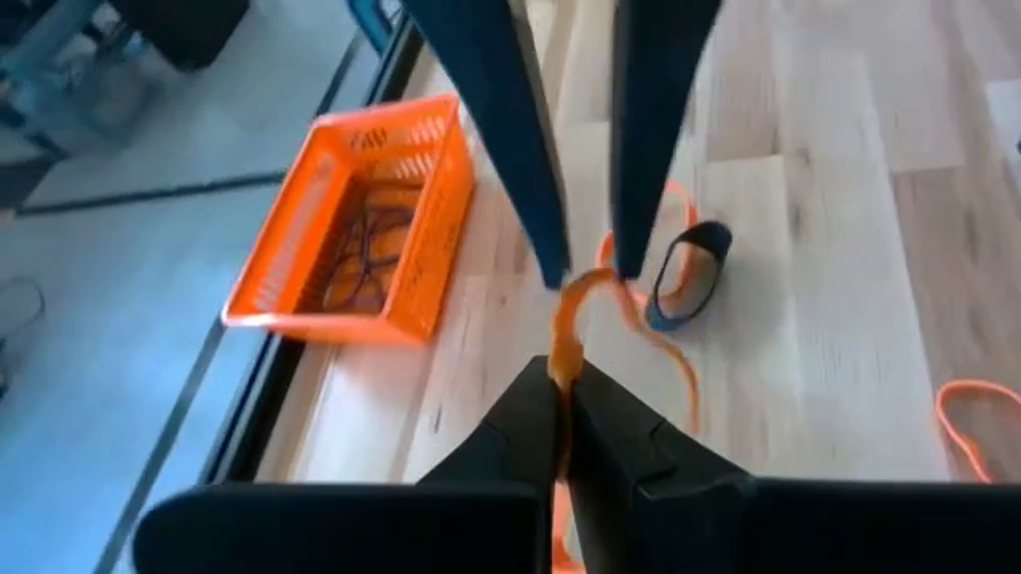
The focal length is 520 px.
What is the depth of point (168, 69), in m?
3.15
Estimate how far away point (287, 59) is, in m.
2.60
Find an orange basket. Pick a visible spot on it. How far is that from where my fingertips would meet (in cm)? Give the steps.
Where the fingertips would meet: at (561, 381), depth ≈ 11.0 cm
Orange basket: at (359, 225), depth ≈ 35.5 cm
Forward = object depth - fingertip depth = 35.5 - 11.0 = 24.5 cm
Right of the fingertips ≈ -11.6 cm
Down from the fingertips ≈ -6.4 cm
Total distance = √(forward² + right² + down²) = √(24.5² + (-11.6)² + (-6.4)²) = 27.9 cm
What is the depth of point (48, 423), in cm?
180.0
